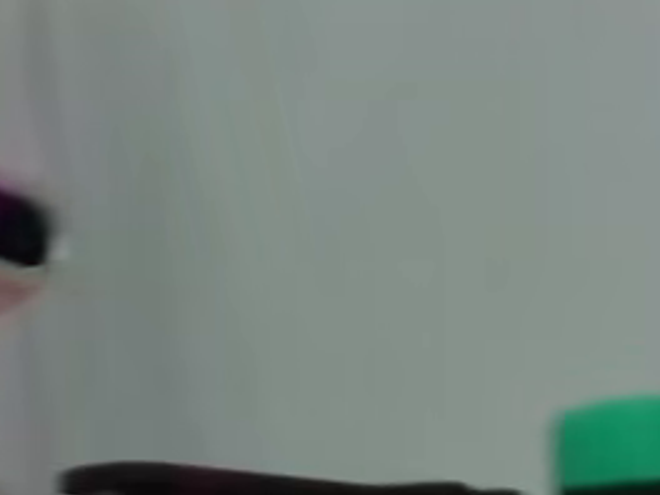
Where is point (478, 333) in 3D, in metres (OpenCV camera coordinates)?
(0.071, 0.041, 0.717)

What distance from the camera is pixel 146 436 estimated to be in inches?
35.76

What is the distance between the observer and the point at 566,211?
2.236 feet

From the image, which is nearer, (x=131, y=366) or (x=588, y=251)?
(x=588, y=251)

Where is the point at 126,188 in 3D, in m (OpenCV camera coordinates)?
(-0.125, -0.036, 0.940)

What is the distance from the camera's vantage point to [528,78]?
706 millimetres

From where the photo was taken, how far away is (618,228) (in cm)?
65.8

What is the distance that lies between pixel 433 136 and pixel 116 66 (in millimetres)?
281

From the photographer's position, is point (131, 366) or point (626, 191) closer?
point (626, 191)

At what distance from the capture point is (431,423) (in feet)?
2.417

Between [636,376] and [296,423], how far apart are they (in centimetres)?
23.1

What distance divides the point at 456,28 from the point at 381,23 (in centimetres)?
5.5

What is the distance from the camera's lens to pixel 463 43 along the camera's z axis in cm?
74.1

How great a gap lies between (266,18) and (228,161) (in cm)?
8.2

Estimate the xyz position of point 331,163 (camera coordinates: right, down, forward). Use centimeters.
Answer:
(0.1, -4.4, 80.9)

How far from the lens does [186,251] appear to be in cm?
89.7

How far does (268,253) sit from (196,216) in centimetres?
7.0

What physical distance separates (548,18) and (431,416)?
19.6 cm

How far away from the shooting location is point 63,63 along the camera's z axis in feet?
3.256

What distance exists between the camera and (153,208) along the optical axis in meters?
0.921
